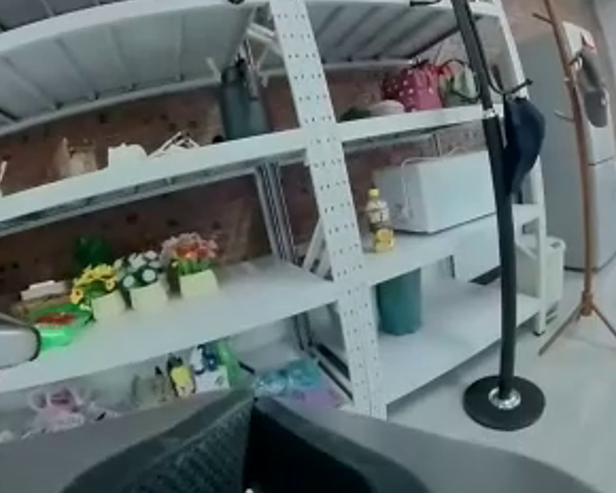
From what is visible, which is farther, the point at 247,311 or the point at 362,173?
the point at 362,173

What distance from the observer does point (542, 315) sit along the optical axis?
134.1 centimetres

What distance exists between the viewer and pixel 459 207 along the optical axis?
1.148 meters

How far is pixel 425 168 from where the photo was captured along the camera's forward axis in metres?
1.070

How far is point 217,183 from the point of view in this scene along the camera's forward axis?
1.367 meters

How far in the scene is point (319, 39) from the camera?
1162 mm

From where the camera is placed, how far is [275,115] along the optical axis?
4.619ft

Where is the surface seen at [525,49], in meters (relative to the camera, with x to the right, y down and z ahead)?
(1.406, -1.206, 1.659)

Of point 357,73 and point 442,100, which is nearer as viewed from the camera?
point 442,100

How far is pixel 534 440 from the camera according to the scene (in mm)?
842

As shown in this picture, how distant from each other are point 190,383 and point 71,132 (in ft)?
3.719

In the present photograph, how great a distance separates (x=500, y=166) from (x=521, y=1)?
8.787ft

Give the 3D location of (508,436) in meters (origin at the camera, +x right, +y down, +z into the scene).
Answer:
(0.668, 0.613, 0.894)

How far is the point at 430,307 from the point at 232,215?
1.038 metres

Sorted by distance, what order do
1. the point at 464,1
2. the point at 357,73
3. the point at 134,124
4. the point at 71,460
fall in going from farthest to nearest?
the point at 357,73 → the point at 134,124 → the point at 464,1 → the point at 71,460

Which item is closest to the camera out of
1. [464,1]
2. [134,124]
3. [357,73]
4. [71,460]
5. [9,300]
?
[71,460]

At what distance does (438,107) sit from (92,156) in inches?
48.60

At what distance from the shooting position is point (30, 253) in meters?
1.072

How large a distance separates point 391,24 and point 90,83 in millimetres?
1193

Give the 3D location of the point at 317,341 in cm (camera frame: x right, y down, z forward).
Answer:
(5.1, 45.8, 152.4)

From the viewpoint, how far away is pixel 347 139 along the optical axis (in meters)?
0.859

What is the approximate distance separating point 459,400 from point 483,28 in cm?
228.4
